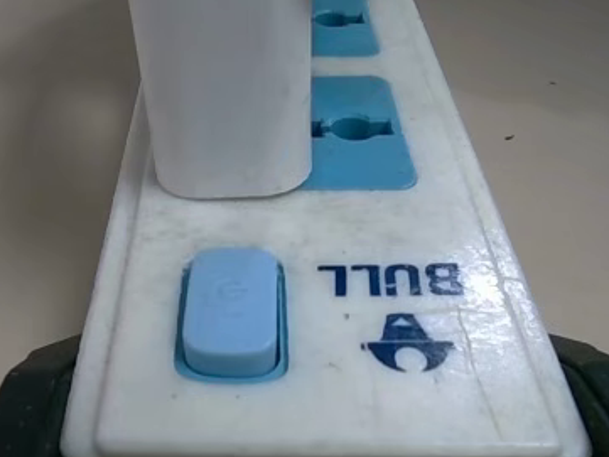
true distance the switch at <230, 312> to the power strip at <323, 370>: 13 millimeters.
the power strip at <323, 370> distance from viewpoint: 74 millimeters.
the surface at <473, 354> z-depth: 77 millimeters.
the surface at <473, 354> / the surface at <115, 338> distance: 41 millimeters.
